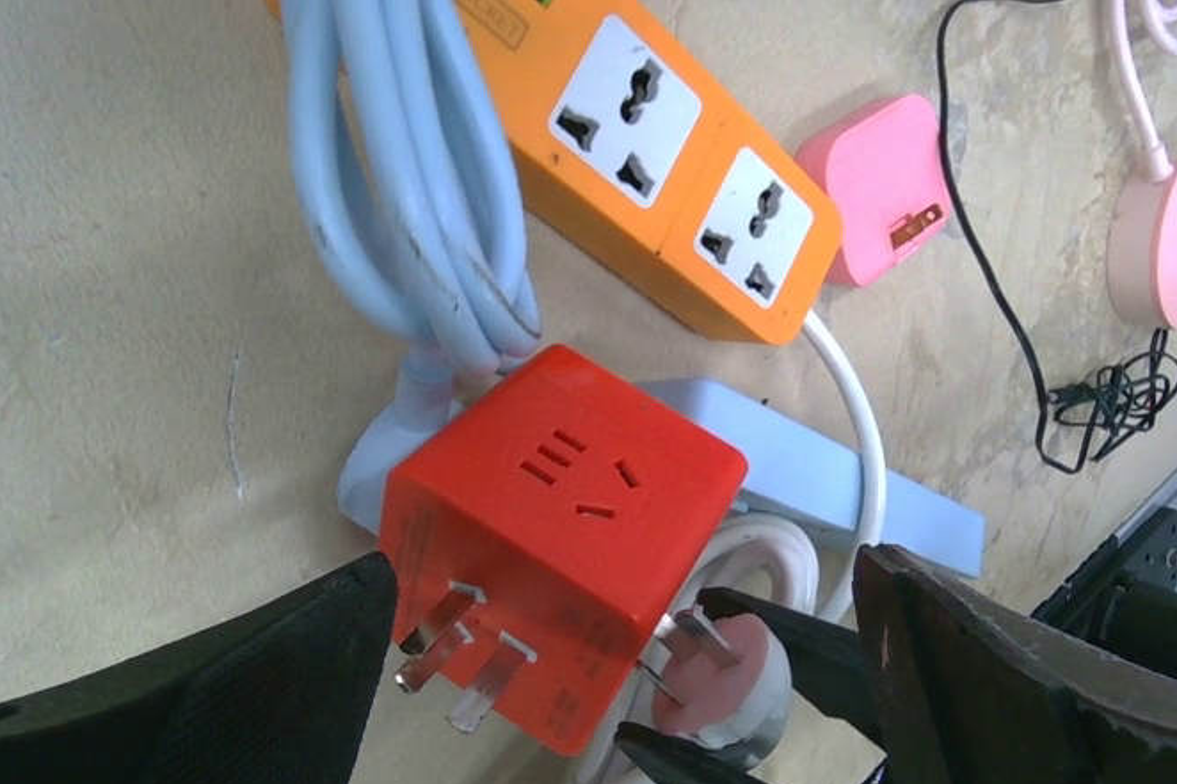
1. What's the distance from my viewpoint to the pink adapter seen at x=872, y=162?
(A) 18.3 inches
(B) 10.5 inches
(B) 10.5 inches
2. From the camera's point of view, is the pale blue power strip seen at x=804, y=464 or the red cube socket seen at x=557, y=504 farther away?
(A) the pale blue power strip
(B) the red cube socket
(A) the pale blue power strip
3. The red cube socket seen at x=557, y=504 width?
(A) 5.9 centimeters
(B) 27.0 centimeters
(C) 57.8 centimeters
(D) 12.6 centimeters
(A) 5.9 centimeters
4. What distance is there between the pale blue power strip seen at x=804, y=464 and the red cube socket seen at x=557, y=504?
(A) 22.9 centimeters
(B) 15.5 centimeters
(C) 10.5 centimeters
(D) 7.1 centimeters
(C) 10.5 centimeters
